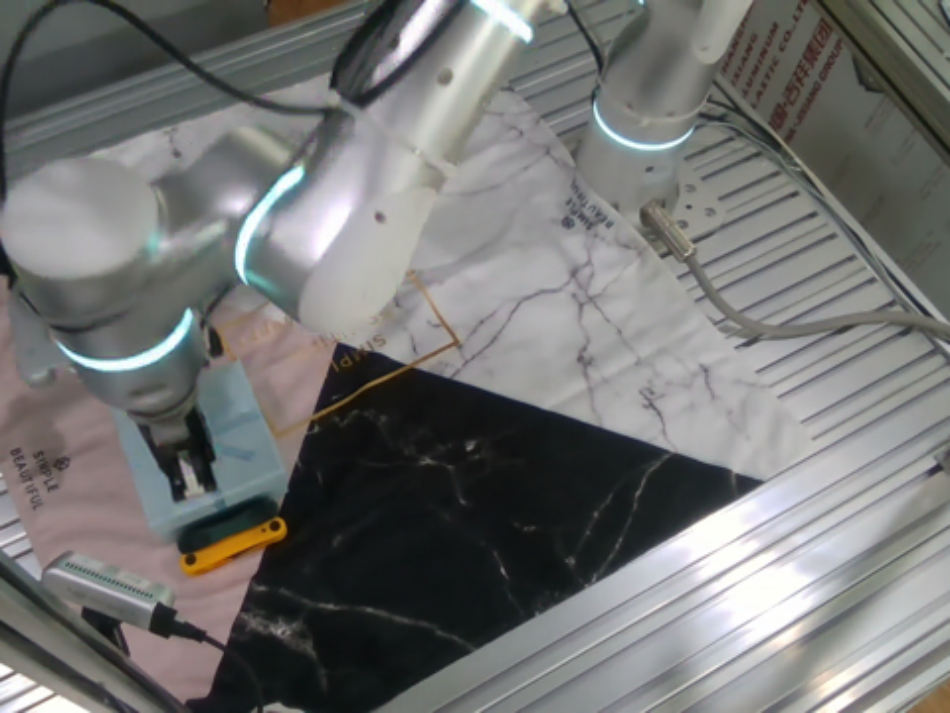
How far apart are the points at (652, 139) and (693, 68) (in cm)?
11.2
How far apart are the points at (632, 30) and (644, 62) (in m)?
0.040
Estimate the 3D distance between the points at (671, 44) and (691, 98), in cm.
8.8
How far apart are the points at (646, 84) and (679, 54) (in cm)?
5.5
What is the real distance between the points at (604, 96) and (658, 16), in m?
0.142
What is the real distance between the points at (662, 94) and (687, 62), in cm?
5.0
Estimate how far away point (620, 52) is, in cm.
101.4
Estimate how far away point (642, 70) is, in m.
0.995
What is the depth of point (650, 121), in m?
1.045
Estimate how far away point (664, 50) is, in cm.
96.2
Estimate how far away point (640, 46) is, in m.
0.981
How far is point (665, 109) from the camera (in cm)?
102.7
